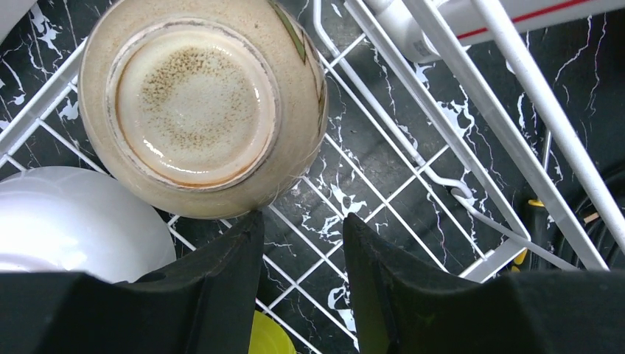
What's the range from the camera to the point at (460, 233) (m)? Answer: 0.262 m
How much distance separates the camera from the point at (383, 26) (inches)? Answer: 7.5 in
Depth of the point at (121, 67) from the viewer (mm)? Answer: 102 mm
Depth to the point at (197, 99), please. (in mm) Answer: 109 mm
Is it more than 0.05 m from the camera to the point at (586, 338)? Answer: no
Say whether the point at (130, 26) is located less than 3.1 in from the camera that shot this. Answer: no
